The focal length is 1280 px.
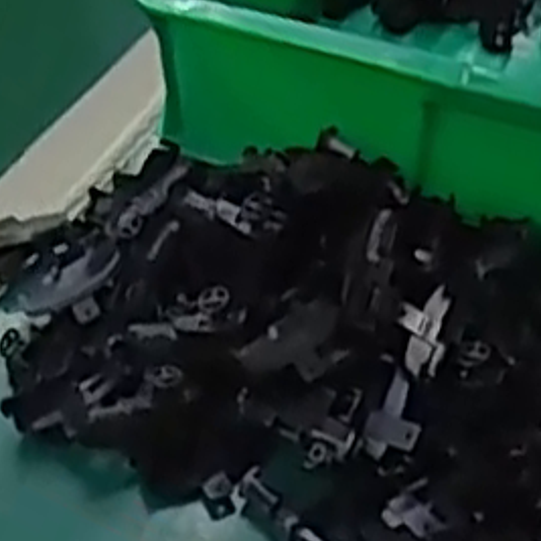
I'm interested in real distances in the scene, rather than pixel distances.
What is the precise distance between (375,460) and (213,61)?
16.5cm

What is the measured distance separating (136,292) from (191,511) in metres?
0.084

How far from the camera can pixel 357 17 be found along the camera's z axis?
23.38 inches

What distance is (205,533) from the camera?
0.407m

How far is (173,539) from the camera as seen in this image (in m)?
0.408

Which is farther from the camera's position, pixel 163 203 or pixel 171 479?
pixel 163 203

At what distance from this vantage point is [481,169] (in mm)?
464

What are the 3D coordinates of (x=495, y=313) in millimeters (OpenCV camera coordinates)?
(73, 14, 427)

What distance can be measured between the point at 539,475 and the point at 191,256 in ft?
0.458

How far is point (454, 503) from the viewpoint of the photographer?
39.9cm

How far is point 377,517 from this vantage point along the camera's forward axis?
0.404 meters

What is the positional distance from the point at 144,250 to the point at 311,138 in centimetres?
8.2

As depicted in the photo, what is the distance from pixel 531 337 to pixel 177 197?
0.425ft

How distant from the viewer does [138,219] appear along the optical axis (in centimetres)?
46.3

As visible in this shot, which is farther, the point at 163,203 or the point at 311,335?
the point at 163,203

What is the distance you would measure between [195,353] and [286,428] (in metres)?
0.039

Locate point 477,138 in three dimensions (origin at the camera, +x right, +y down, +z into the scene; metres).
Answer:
(0.071, -0.046, 0.451)

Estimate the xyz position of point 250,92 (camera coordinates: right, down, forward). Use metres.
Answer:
(-0.008, -0.068, 0.490)

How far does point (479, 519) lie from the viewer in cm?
39.6

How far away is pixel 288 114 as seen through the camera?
1.614 ft
